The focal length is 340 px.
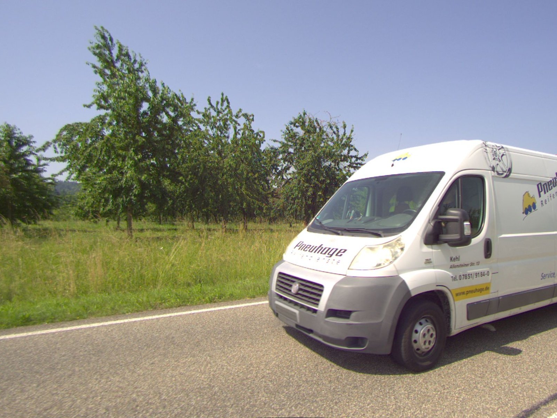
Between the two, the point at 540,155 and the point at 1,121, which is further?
the point at 1,121

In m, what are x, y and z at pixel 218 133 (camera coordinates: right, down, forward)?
(-3.38, -4.05, 19.46)

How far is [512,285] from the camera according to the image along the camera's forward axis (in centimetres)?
404

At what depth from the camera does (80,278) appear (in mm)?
7295

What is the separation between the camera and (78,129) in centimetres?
1598

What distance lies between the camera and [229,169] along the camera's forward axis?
1980 cm

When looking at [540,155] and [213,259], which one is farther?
[213,259]

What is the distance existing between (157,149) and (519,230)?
13787mm

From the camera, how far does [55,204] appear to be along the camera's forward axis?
26.7 m

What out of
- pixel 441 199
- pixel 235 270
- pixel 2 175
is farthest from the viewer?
pixel 2 175

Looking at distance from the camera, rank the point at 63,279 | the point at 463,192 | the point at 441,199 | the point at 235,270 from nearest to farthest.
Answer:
the point at 463,192
the point at 441,199
the point at 63,279
the point at 235,270

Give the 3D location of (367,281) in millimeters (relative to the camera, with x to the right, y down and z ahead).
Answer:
(1170, 919, 4428)

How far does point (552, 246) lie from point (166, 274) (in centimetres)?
731

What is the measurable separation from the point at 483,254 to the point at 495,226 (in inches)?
16.8

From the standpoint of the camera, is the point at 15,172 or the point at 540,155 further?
the point at 15,172

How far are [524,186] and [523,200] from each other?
22 cm

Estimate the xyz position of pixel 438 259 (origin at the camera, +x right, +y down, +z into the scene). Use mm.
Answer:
(1932, 589, 4037)

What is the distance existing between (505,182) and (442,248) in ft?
4.04

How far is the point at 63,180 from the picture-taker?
15.2 meters

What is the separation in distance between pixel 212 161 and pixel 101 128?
15.6ft

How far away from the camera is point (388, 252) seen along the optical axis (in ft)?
14.6

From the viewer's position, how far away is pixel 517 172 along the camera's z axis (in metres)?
4.35

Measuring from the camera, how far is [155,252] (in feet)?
30.0
